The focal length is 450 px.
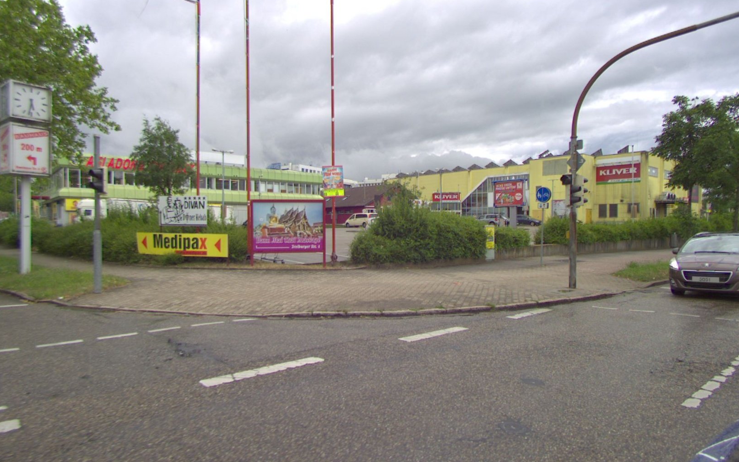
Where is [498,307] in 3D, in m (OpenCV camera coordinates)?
(2.65, 1.52, 9.52)

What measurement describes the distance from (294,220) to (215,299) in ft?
17.9

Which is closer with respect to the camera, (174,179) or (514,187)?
(174,179)

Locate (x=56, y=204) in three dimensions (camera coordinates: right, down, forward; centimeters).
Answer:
(-3612, -299, 5060)

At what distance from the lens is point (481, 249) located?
61.2 feet

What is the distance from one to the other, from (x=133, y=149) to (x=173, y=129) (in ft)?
5.70

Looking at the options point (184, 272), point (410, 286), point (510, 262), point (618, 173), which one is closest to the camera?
point (410, 286)

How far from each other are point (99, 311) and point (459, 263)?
12.6 m

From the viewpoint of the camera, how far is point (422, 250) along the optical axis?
53.9ft

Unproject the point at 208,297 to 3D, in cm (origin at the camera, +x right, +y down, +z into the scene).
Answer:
(-344, 137, 952)

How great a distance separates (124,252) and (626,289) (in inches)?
613

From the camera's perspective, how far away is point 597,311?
9.08 metres

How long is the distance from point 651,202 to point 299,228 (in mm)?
63017

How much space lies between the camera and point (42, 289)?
10257 mm

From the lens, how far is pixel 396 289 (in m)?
11.1

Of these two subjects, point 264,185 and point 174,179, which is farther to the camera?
point 264,185

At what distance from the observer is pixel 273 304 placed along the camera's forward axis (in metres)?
9.01

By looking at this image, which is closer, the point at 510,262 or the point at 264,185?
the point at 510,262

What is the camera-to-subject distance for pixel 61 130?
18653 mm

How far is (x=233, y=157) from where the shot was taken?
199 feet

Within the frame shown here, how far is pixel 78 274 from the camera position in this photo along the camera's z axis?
11.3 meters

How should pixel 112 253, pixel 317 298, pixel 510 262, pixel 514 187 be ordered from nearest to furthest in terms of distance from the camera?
pixel 317 298
pixel 112 253
pixel 510 262
pixel 514 187

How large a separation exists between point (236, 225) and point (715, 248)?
47.5 feet
